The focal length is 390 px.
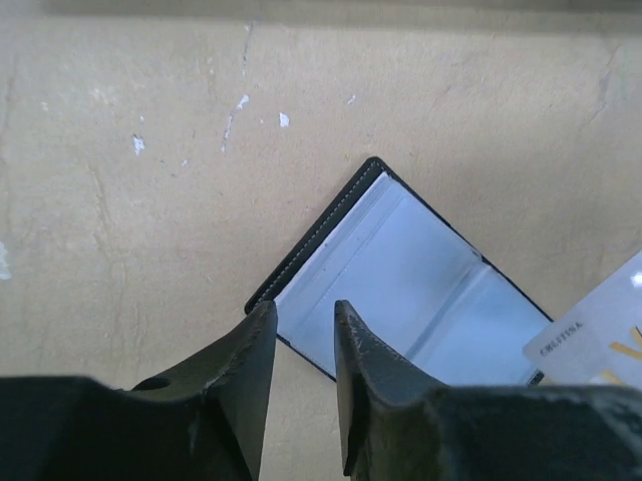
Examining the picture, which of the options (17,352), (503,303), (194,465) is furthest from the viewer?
(503,303)

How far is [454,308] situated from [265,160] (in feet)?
0.419

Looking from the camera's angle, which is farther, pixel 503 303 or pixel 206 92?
pixel 503 303

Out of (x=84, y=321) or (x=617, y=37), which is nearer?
(x=84, y=321)

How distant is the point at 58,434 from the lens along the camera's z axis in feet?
0.099

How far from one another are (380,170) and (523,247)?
96mm

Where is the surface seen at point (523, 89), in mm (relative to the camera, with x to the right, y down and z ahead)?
(111, -87, 218)

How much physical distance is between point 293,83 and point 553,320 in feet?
0.653

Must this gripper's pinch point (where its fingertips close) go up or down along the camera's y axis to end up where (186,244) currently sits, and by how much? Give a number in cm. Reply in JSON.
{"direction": "up", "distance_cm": 2.5}

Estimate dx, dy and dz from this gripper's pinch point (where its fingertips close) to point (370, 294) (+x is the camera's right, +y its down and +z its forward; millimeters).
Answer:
(31, 1, 56)

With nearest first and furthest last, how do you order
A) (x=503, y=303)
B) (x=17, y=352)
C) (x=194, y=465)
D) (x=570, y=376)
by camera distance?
1. (x=194, y=465)
2. (x=570, y=376)
3. (x=17, y=352)
4. (x=503, y=303)

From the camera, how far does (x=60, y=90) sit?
180 millimetres

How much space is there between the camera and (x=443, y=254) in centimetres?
20.7

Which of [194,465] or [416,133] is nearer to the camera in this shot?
[194,465]

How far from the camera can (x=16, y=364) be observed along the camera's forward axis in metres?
0.183

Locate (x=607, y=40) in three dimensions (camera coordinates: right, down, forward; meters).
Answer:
(0.164, -0.118, 0.225)

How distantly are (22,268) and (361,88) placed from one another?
0.187m

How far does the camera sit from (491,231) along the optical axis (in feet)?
0.720

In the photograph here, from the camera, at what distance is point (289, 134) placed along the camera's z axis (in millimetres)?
198

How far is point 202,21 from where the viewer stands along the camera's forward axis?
0.188 metres

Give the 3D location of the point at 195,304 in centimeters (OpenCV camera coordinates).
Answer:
(-6.6, 3.0, 19.5)

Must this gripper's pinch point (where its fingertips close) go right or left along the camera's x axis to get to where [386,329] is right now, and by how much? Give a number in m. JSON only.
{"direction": "right", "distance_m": 0.040}

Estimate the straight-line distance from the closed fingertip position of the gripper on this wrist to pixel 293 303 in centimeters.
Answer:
5.3

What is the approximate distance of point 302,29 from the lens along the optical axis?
0.196 meters

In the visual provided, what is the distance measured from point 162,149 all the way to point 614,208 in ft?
0.845

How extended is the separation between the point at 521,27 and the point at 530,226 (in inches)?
4.40

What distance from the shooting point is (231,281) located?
19.8cm
